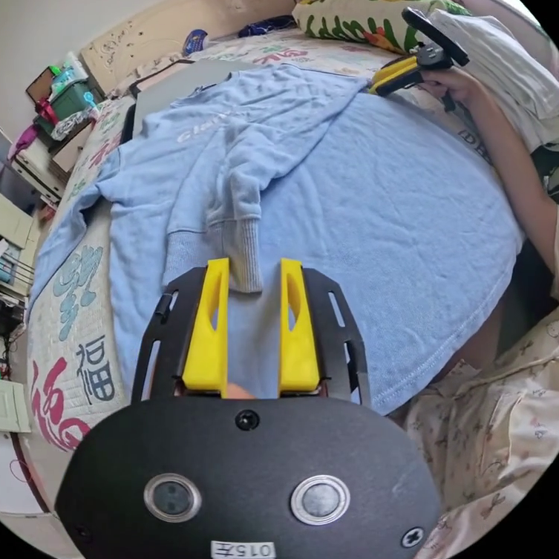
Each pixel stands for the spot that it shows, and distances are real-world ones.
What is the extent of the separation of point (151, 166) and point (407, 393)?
479 mm

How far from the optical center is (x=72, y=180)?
468 mm

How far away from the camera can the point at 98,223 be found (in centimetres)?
30.1

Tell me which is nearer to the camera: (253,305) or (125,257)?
(253,305)

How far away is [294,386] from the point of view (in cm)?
6.6

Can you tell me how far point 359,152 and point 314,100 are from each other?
180mm

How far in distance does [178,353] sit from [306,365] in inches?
1.81

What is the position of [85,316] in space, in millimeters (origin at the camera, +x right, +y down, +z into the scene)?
(-303, 69, 237)

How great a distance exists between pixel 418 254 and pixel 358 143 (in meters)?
0.18

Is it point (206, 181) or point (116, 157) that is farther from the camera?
point (116, 157)

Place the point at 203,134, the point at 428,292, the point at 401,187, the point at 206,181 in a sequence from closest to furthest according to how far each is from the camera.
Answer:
the point at 428,292
the point at 401,187
the point at 206,181
the point at 203,134

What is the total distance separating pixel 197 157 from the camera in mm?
282

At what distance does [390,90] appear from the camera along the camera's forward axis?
10.50 inches

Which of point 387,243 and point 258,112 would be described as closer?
point 387,243

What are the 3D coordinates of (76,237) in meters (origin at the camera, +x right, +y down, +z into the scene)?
(-0.427, -0.079, 0.300)

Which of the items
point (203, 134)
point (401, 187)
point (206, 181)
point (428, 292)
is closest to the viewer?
point (428, 292)

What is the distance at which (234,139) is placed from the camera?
0.27m

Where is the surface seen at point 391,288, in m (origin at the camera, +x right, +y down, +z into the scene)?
(0.101, 0.010, 0.175)

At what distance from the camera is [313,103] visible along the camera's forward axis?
0.979ft

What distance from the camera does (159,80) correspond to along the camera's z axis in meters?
0.73

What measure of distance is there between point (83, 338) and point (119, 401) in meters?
0.12

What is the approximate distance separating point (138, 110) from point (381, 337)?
40.98 inches

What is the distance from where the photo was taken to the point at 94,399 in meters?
0.19
